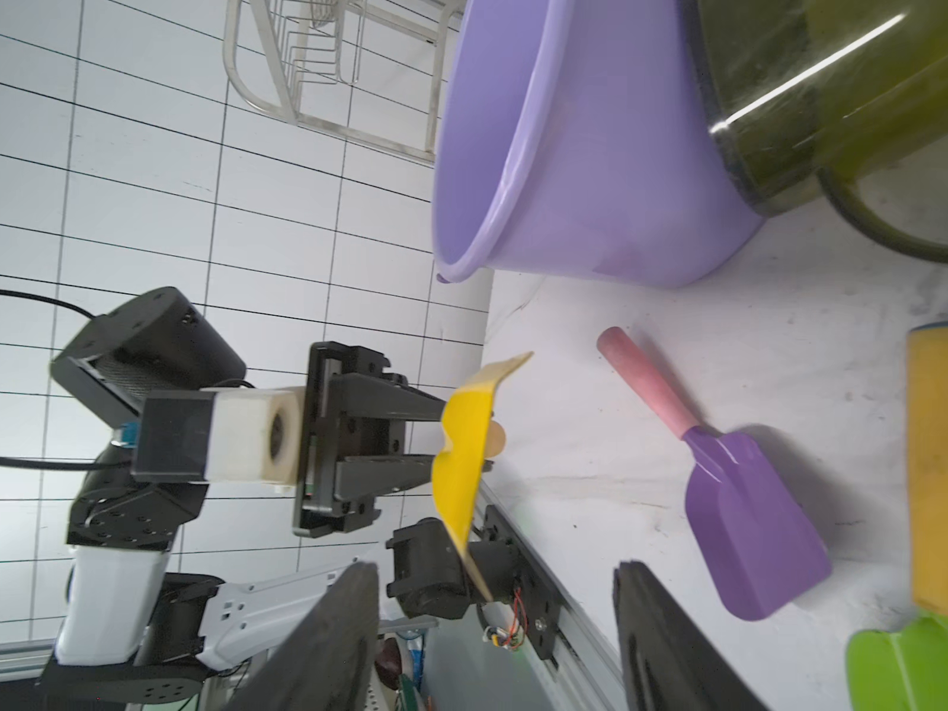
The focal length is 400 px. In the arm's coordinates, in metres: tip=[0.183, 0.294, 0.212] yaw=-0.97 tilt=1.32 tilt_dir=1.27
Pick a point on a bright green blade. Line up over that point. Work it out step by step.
Bright green blade: pixel (913, 670)
Where the gripper would land: (901, 569)
Gap right in the picture: about -0.006 m, ignoring height (the point only appears right of the landing spot because of the viewpoint)
Gap up in the picture: about -0.031 m
Picture right, in the arm's axes = (cos(yaw), sin(yaw)) = (cos(-0.97), sin(-0.97)) = (0.565, -0.825)
Picture up, in the arm's axes = (-sin(yaw), cos(yaw)) = (0.825, 0.565)
Move = gap right * picture right + gap up * picture up = -0.006 * (0.565, -0.825) + (-0.031) * (0.825, 0.565) = (-0.029, -0.013) m
Goal = tip + move = (0.183, 0.294) + (-0.029, -0.013) = (0.154, 0.281) m
Distance to move = sqrt((-0.029)^2 + (-0.013)^2) = 0.032 m
Lined up to begin with (within 0.02 m)? 0.032 >= 0.02, so no
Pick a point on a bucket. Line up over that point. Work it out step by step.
Bucket: pixel (581, 183)
Where the gripper would land: (901, 569)
Gap right in the picture: about -0.019 m
Gap up in the picture: about 0.154 m
Picture right, in the arm's axes = (cos(yaw), sin(yaw)) = (cos(-0.97), sin(-0.97)) = (0.565, -0.825)
Picture up, in the arm's axes = (-sin(yaw), cos(yaw)) = (0.825, 0.565)
Move = gap right * picture right + gap up * picture up = -0.019 * (0.565, -0.825) + 0.154 * (0.825, 0.565) = (0.116, 0.103) m
Goal = tip + move = (0.183, 0.294) + (0.116, 0.103) = (0.299, 0.397) m
Distance to move = sqrt(0.116^2 + 0.103^2) = 0.155 m
Lined up to begin with (within 0.02 m)? 0.155 >= 0.02, so no
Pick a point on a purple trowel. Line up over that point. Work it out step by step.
Purple trowel: pixel (755, 534)
Where the gripper would land: (901, 569)
Gap right in the picture: about -0.066 m
Gap up in the picture: about 0.011 m
Picture right, in the arm's axes = (cos(yaw), sin(yaw)) = (cos(-0.97), sin(-0.97)) = (0.565, -0.825)
Picture up, in the arm's axes = (-sin(yaw), cos(yaw)) = (0.825, 0.565)
Move = gap right * picture right + gap up * picture up = -0.066 * (0.565, -0.825) + 0.011 * (0.825, 0.565) = (-0.028, 0.061) m
Goal = tip + move = (0.183, 0.294) + (-0.028, 0.061) = (0.155, 0.355) m
Distance to move = sqrt((-0.028)^2 + 0.061^2) = 0.067 m
Lined up to begin with (within 0.02 m)? 0.067 >= 0.02, so no
